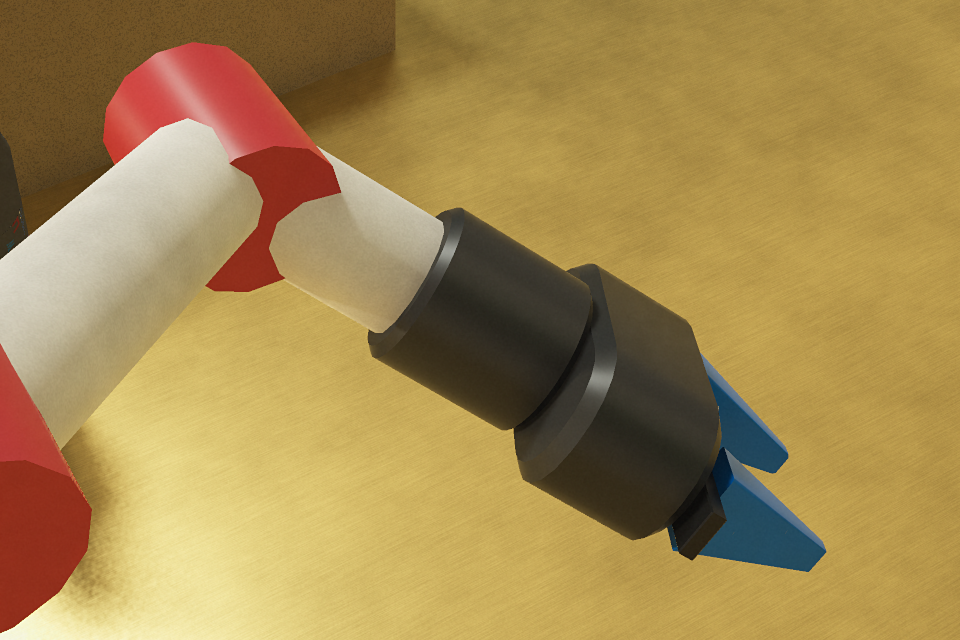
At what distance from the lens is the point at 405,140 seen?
0.88m

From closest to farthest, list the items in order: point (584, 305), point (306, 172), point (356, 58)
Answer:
point (306, 172), point (584, 305), point (356, 58)

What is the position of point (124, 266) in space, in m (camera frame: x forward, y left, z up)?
(0.399, 0.088, 0.013)

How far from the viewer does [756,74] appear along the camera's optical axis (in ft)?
3.07

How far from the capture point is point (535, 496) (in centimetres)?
70.5

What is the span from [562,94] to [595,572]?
33.3cm

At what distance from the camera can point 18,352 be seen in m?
0.35

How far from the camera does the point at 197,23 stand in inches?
32.96

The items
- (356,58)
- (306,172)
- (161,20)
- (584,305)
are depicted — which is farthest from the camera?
(356,58)

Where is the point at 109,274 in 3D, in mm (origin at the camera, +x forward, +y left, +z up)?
(392, 90, 11)

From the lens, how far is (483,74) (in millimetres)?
925

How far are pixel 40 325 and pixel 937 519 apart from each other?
1.513ft

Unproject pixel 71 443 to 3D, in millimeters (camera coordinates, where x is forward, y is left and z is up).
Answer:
(716, 181, -55)

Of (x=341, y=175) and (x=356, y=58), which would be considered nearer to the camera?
(x=341, y=175)

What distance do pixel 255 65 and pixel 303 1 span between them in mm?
43

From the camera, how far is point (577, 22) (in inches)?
38.06

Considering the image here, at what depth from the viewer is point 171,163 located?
1.476ft

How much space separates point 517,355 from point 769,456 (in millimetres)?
132

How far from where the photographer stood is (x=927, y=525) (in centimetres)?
70.2

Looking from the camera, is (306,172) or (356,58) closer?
(306,172)

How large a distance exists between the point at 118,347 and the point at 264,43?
0.51m

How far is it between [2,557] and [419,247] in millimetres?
209

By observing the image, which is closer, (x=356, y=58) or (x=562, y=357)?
(x=562, y=357)
